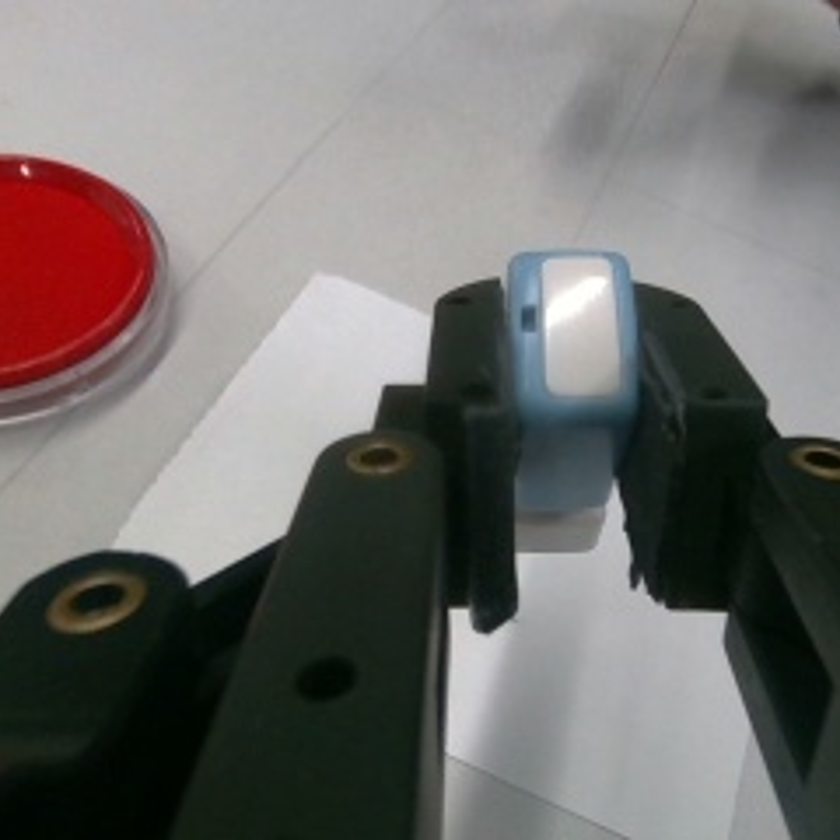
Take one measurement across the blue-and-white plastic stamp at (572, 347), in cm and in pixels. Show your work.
Physical span ≈ 3.7 cm
Edges: (572, 253), (572, 512)
Span in pixels = 512 - 253 = 259 px
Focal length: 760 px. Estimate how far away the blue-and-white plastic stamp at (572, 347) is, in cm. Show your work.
Depth = focal length × physical span / span in pixels = 760 × 3.7 / 259 = 10.9 cm
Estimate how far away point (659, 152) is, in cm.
29.0
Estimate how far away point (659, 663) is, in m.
0.178
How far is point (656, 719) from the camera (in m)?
0.171
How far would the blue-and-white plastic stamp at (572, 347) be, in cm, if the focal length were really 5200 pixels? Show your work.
Depth = focal length × physical span / span in pixels = 5200 × 3.7 / 259 = 74.3 cm
